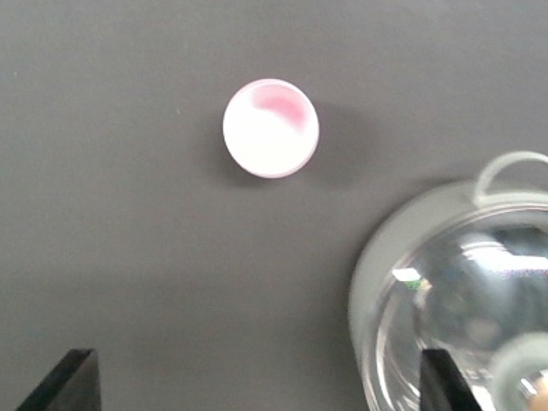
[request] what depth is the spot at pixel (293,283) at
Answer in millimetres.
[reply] 543 millimetres
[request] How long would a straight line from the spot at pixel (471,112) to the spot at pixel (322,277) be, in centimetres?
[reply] 21.2 centimetres
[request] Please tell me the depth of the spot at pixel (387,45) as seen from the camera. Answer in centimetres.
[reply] 49.9 centimetres
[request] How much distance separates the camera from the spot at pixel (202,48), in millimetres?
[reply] 512 millimetres
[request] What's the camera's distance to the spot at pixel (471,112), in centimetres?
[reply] 50.3 centimetres
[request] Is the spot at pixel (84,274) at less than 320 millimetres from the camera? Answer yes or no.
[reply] no
